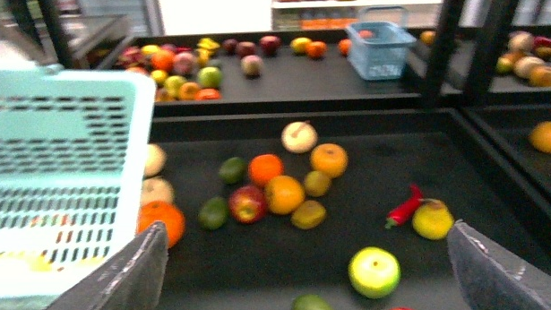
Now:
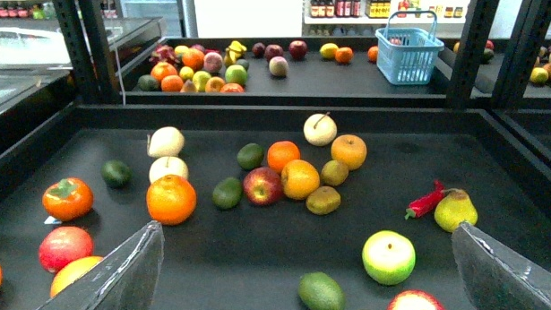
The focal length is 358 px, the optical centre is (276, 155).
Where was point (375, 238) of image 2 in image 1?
[361, 256]
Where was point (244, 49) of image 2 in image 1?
[215, 46]
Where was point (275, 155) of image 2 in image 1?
[258, 170]
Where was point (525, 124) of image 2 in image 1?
[491, 120]
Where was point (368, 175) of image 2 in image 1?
[348, 182]
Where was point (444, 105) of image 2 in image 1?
[417, 104]
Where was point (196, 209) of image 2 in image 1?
[185, 232]
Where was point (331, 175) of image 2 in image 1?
[313, 186]
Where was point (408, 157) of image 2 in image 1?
[386, 161]
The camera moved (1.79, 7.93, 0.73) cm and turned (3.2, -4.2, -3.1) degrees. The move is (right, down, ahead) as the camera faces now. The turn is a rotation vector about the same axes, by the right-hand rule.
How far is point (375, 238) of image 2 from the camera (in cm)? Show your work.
Same point in image 1: (361, 256)
Lens distortion: small
Corrected for the turn = (361, 256) rotated by (-3.2, 4.2, 3.1) degrees = (385, 286)
Parallax in y = 286 - 238 = 48 px
Pixels from centre = 286 - 155 = 131 px
Depth = (focal length × move down - pixels from centre × move ahead) / parallax = (358 × 7.93 - 131 × 0.73) / 48 = (2838.94 - 95.63) / 48 = 2743.31 / 48 = 57.2 cm
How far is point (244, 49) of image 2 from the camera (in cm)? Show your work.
Same point in image 1: (215, 46)
Lens distortion: small
Corrected for the turn = (215, 46) rotated by (-3.2, 4.2, 3.1) degrees = (248, 66)
Parallax in y = 66 - 49 = 17 px
Pixels from centre = 66 - 155 = -89 px
Depth = (focal length × move down - pixels from centre × move ahead) / parallax = (358 × 7.93 - (-89) × 0.73) / 17 = (2838.94 - (-64.97)) / 17 = 2903.91 / 17 = 170.8 cm
